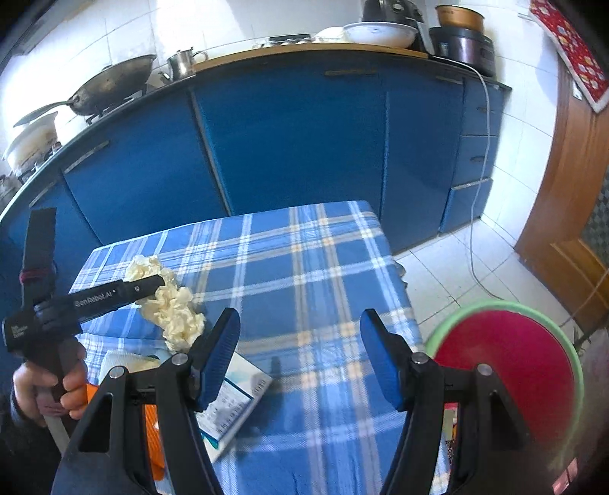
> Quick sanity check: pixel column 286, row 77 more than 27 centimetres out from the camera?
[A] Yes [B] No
[A] Yes
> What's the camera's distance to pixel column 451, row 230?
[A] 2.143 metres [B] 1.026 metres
[B] 1.026 metres
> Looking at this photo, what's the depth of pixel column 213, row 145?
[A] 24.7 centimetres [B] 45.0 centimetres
[B] 45.0 centimetres
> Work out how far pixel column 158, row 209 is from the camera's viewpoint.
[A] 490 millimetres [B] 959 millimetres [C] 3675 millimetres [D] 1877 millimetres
[A] 490 millimetres
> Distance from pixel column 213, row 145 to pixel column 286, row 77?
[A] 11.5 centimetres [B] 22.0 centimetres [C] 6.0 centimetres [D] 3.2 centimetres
[B] 22.0 centimetres
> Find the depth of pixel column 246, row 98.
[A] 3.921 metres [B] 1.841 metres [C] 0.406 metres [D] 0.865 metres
[C] 0.406 metres
